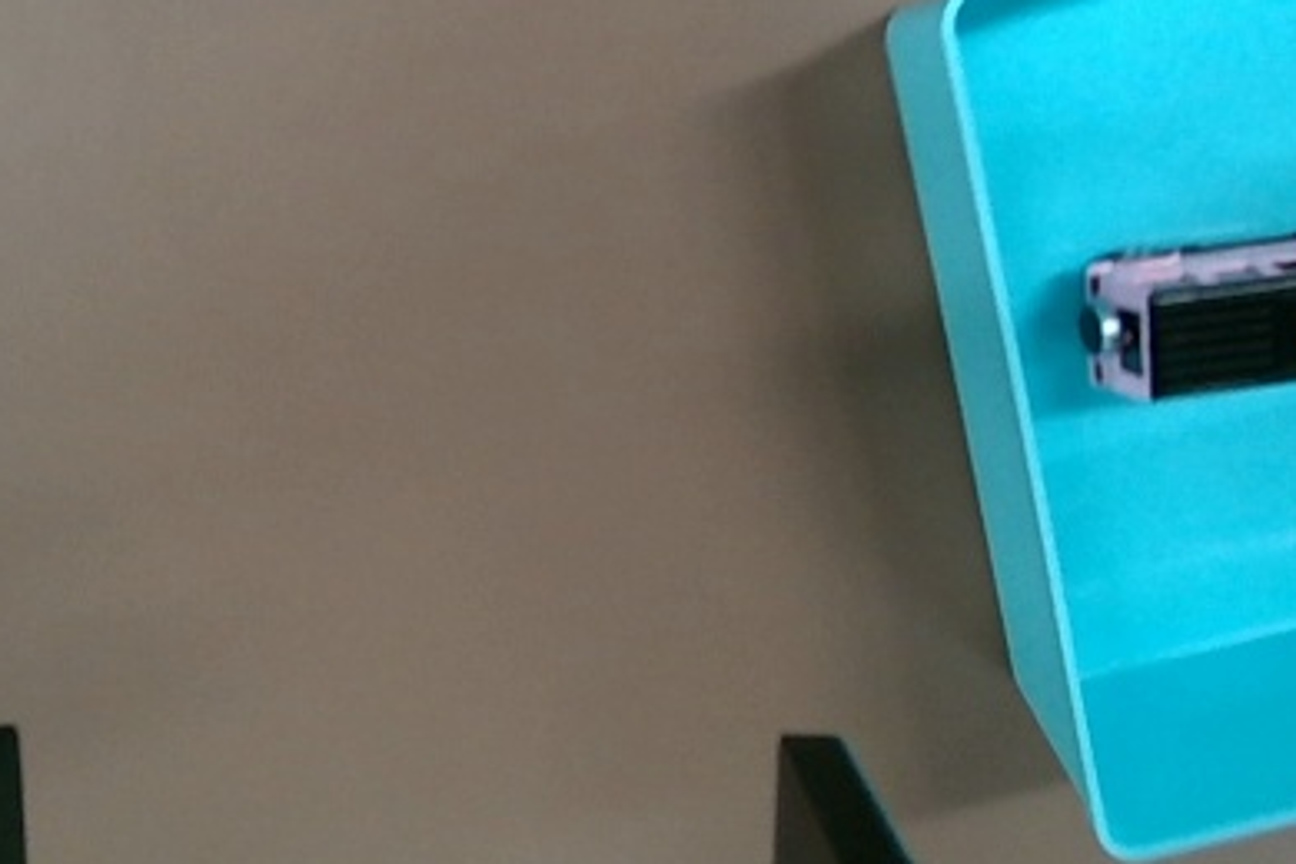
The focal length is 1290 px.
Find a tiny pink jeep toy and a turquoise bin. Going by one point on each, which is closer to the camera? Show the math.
Tiny pink jeep toy: pixel (1178, 320), depth ≈ 47.9 cm
Turquoise bin: pixel (1274, 593), depth ≈ 55.1 cm
Depths: 47.9 < 55.1
Closer: tiny pink jeep toy
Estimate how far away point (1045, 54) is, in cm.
50.6
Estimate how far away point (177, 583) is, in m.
0.550
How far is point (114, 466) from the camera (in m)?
0.540
